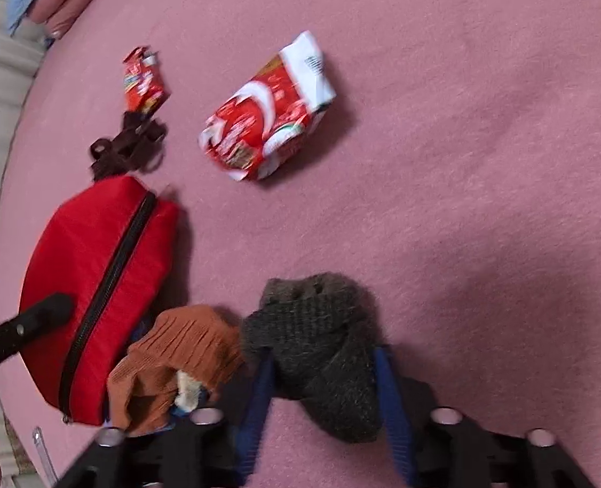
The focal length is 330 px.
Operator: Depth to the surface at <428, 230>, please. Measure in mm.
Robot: Approximately 131 mm
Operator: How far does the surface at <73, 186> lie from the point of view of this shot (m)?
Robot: Approximately 0.346 m
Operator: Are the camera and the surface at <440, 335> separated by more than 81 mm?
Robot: Yes
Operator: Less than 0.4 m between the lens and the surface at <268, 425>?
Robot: Yes
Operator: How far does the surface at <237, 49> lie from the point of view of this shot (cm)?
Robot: Approximately 21.4 cm
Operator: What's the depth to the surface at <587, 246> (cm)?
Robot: Approximately 9.4 cm
